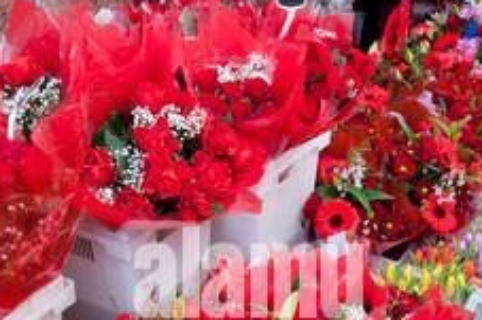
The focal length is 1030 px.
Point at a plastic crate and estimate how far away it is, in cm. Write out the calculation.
Position in the image: (132, 270)
Edge pixels: (66, 314), (209, 238)
Span in the image = √((209 − 66)² + (314 − 238)²) = 162 px
Physical span ≈ 24.1 cm
Depth = focal length × physical span / span in the image = 1030 × 24.1 / 162 = 153.2 cm
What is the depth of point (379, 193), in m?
1.90
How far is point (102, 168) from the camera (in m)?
1.39
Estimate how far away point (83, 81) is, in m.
1.39
